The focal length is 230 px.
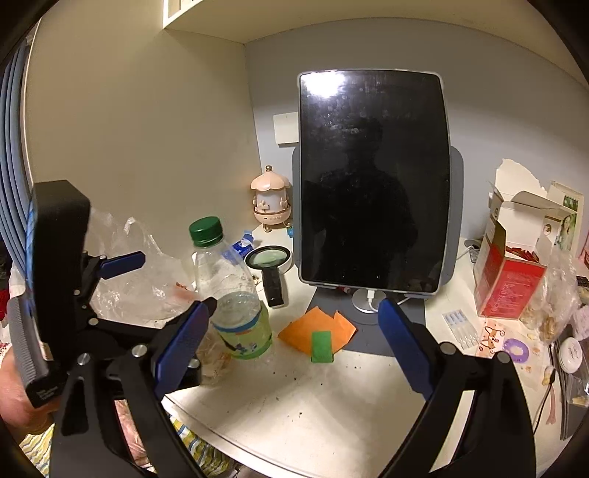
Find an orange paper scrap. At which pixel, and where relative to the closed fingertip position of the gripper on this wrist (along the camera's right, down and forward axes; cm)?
[316,329], offset (3.6, 9.7, 20.2)

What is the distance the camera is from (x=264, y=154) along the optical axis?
0.652 metres

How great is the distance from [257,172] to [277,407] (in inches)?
24.35

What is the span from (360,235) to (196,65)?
518mm

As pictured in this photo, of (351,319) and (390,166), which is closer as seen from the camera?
(390,166)

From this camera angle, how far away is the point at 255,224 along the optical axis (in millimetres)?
698

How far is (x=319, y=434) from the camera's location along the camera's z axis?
0.638 feet

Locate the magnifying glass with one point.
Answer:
(270, 265)

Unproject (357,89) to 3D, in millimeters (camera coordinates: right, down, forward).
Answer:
(91, -213, 250)

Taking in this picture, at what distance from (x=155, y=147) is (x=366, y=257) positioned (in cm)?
42.3

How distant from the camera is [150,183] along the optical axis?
1.169ft

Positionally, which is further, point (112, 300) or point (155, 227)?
point (155, 227)

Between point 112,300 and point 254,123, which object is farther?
point 254,123

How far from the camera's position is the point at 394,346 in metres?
0.092

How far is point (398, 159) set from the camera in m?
0.257

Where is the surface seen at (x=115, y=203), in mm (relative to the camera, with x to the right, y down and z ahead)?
(-304, -69, 295)

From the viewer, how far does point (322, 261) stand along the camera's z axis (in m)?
0.327

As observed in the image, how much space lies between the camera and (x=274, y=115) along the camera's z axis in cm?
57.0

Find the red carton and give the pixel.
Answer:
(504, 290)
